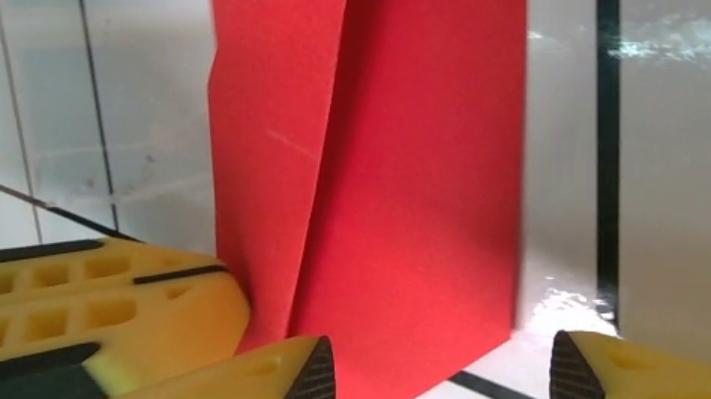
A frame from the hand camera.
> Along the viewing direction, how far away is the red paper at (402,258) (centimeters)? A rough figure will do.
13
